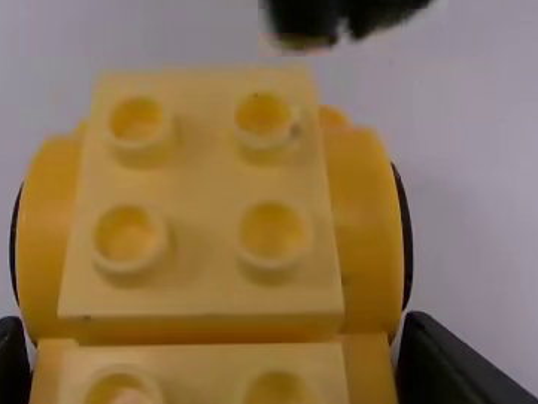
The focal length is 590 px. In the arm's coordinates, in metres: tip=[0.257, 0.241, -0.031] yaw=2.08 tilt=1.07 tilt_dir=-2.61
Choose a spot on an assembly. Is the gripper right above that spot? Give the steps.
Assembly: pixel (194, 285)
Going straight down, the gripper lands at: (216, 349)
Offset right in the image ≈ -0.001 m
Offset up in the image ≈ -0.002 m
Image right, in the arm's axes = (cos(yaw), sin(yaw)) = (cos(2.08), sin(2.08)) = (-0.487, 0.873)
Image up, in the arm's axes = (-sin(yaw), cos(yaw)) = (-0.873, -0.487)
Move = offset right × image right + offset up × image up = -0.001 × (-0.487, 0.873) + (-0.002) × (-0.873, -0.487) = (0.002, 0.000) m
Target = tip + move = (0.257, 0.241) + (0.002, 0.000) = (0.259, 0.241) m
Length of the move = √(0.002² + 0.000²) = 0.002 m
Lined up (within 0.02 m)? 0.002 < 0.02, so yes
